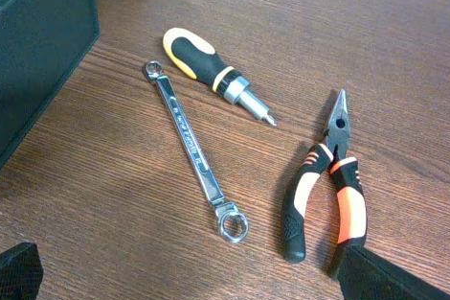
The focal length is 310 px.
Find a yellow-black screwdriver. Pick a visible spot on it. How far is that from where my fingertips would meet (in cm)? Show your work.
Where the fingertips would meet: pixel (189, 260), depth ~ 9.5 cm
Yellow-black screwdriver: pixel (193, 55), depth ~ 25.2 cm
Forward = object depth - fingertip depth = 25.2 - 9.5 = 15.7 cm
Right of the fingertips ~ 0.4 cm
Down from the fingertips ~ -10.9 cm
Straight-line distance = sqrt(forward**2 + right**2 + down**2) = sqrt(15.7**2 + 0.4**2 + (-10.9)**2) = 19.1 cm
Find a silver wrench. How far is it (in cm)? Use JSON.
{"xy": [225, 208], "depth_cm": 20.4}
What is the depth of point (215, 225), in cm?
20.3
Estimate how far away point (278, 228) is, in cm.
20.7
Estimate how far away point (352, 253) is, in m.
0.09
